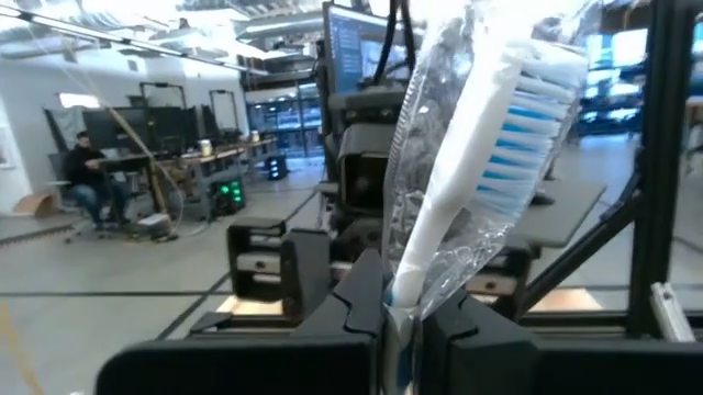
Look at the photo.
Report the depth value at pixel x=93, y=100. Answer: 474.4 cm
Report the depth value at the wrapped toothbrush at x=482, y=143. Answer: 6.9 cm
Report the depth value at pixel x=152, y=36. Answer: 488.0 cm
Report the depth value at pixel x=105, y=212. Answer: 395.0 cm
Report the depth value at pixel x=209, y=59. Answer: 511.6 cm
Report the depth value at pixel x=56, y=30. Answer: 422.5 cm
